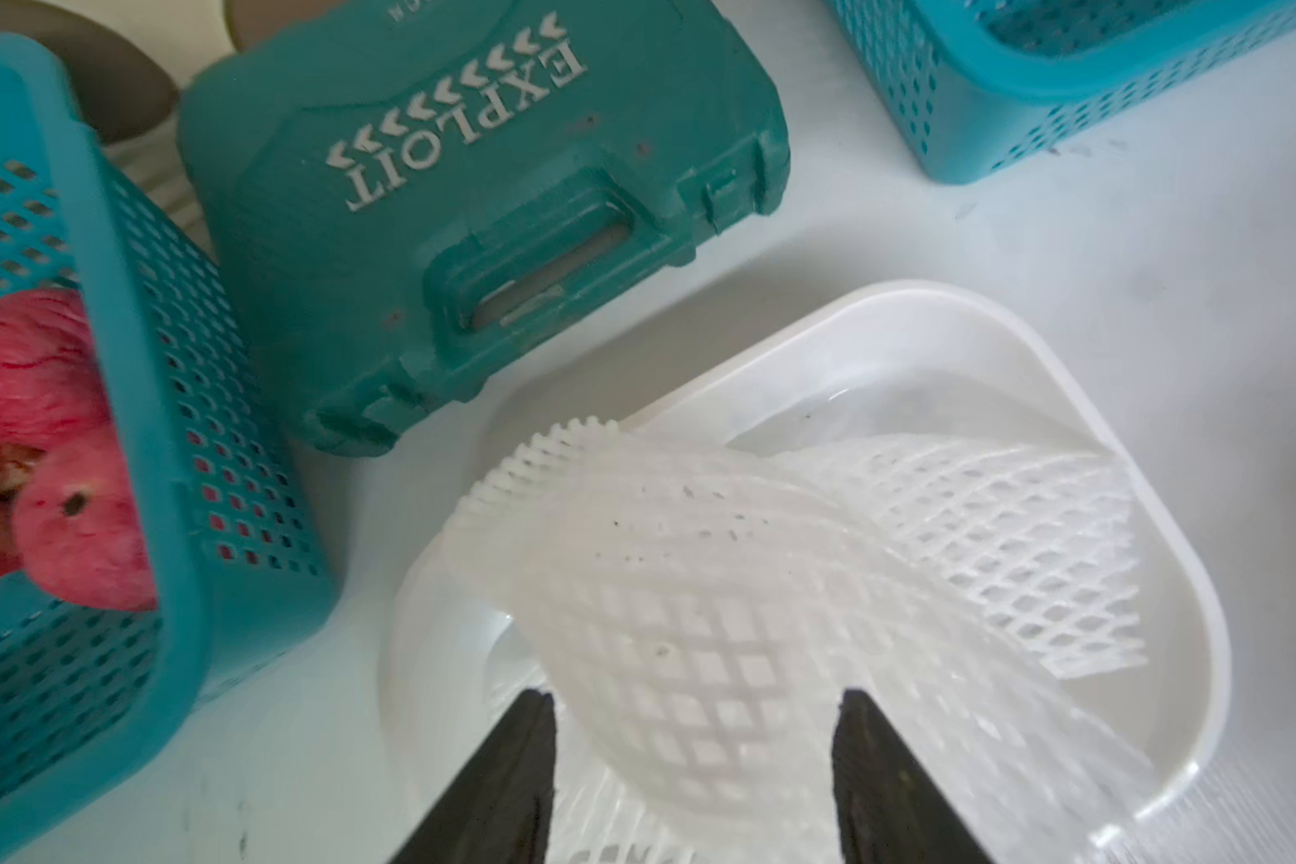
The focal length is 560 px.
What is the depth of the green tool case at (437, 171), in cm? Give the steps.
True size ≈ 23.5 cm
Opposite edges: (232, 300), (709, 2)
Size in pixels = √((709 − 232)² + (300 − 2)²) = 562 px
Depth = focal length × true size ÷ size in pixels = 560 × 23.5 ÷ 562 = 23.4 cm
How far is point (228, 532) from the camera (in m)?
0.18
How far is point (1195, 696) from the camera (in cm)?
16.0
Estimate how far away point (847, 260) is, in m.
0.27
